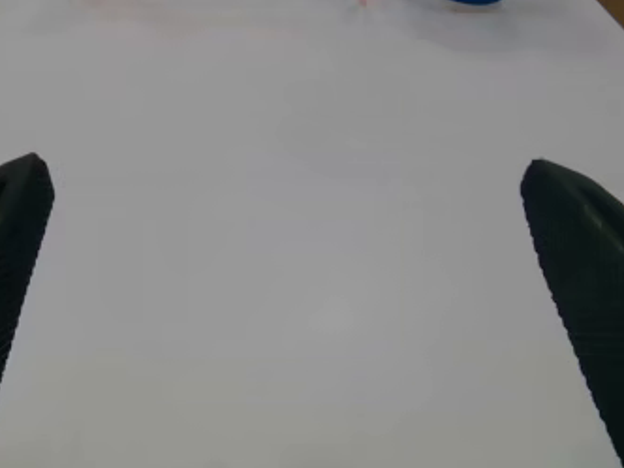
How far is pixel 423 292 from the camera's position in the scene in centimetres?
29.9

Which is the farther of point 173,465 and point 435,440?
point 435,440

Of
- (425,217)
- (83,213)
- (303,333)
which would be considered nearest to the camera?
(303,333)

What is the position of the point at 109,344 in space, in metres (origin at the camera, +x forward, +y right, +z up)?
(0.259, -0.088, -0.048)

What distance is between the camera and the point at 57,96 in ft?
1.24

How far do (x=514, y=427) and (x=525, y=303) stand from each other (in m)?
0.07

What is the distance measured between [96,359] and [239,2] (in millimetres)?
337

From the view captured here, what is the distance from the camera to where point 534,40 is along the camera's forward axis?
18.83 inches

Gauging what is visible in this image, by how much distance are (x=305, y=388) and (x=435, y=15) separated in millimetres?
350

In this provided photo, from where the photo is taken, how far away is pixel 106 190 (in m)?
0.32

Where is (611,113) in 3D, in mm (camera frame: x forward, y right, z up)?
(417, 194, 79)

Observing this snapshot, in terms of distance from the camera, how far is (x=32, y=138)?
1.139 ft

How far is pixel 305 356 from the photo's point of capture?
10.55 inches

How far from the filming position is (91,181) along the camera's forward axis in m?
0.33

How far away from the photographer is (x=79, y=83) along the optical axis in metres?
0.39

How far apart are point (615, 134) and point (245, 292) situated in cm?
26.5

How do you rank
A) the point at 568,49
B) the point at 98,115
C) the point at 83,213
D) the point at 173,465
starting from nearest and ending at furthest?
the point at 173,465
the point at 83,213
the point at 98,115
the point at 568,49

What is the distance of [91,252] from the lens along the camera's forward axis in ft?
0.96

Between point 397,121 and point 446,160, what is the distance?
1.72 inches

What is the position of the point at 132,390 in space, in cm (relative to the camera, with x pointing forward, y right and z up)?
(24.7, -7.4, -6.4)

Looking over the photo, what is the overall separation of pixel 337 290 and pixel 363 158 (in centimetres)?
10.0

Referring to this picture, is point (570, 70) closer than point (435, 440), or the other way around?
point (435, 440)
